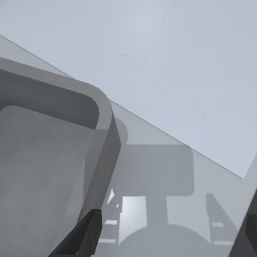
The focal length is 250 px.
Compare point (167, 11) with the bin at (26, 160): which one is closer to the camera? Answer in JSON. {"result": "bin at (26, 160)"}
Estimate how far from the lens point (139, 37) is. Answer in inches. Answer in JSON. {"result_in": 8.7}
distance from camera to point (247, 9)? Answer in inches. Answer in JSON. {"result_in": 8.9}
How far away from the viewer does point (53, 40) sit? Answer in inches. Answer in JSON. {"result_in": 8.7}
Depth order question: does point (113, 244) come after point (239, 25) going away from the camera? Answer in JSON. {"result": false}
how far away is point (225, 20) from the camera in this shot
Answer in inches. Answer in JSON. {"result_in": 8.8}
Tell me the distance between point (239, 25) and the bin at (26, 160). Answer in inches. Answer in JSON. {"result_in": 8.6}
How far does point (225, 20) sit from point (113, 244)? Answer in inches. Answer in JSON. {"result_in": 8.5}
